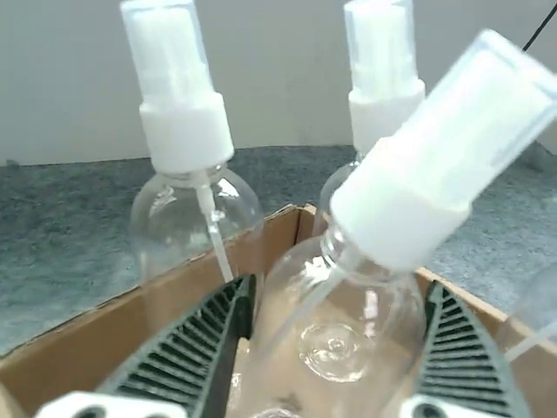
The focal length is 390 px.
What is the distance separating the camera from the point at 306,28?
1.035 feet

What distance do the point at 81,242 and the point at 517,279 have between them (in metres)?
0.270

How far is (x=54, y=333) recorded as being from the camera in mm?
136

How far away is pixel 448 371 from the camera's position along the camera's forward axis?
3.33 inches

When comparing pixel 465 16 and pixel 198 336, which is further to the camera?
pixel 465 16

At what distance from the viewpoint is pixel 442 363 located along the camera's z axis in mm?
87

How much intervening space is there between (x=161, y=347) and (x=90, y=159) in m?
0.278

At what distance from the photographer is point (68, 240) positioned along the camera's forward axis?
23.9 centimetres

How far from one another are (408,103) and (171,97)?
64 millimetres

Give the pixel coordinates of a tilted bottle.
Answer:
(375, 260)

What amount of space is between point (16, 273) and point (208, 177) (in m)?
0.175

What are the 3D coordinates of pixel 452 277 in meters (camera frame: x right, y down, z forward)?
(0.101, 0.042, 0.242)

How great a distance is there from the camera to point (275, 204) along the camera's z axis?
29.2 cm

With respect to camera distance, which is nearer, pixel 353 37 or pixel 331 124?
pixel 353 37

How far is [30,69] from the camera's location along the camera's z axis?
27.5 cm

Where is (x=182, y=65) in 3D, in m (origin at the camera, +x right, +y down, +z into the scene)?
(-0.023, -0.032, 0.087)

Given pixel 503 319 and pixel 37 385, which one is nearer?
pixel 37 385

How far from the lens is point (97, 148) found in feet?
1.051
